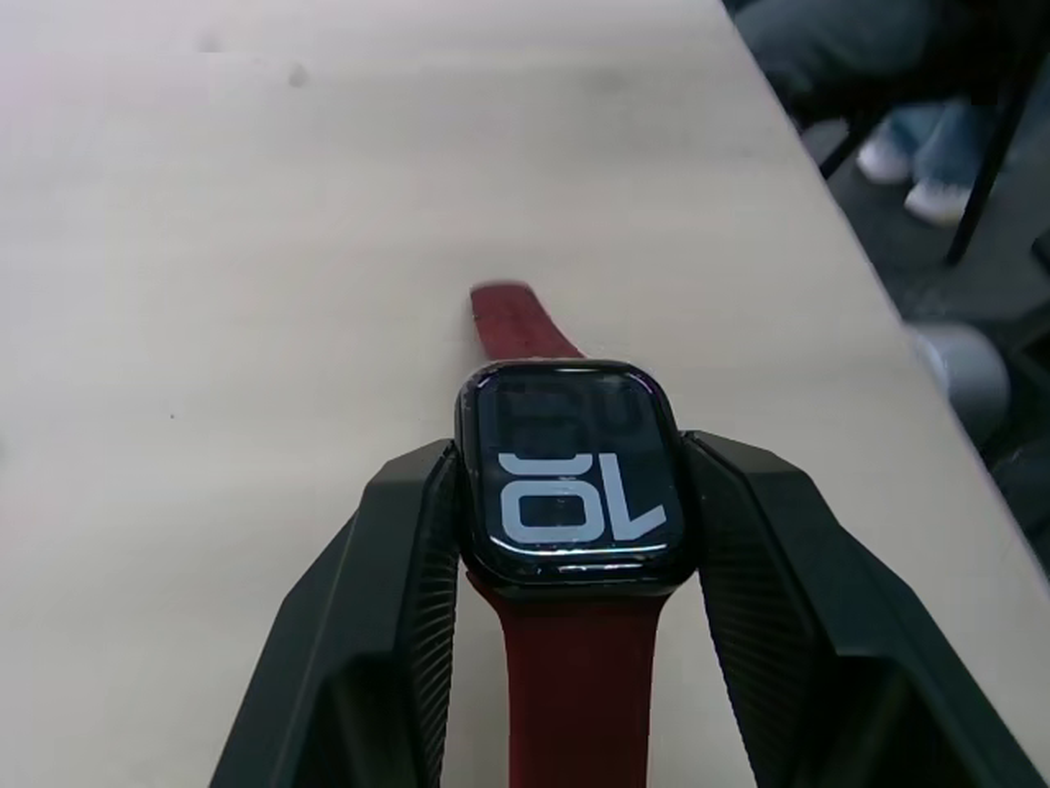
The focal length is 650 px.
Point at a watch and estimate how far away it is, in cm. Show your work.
Position in the image: (578, 542)
Edge pixels: (471, 577), (692, 570)
Size in pixels = √((692 − 471)² + (577 − 570)²) = 221 px
Real size ≈ 2.9 cm
Depth = focal length × real size ÷ size in pixels = 650 × 2.9 ÷ 221 = 8.5 cm
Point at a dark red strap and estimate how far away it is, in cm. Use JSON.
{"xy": [578, 655], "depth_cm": 8.8}
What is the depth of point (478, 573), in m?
0.085
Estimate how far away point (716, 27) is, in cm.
32.3
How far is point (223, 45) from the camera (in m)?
0.308
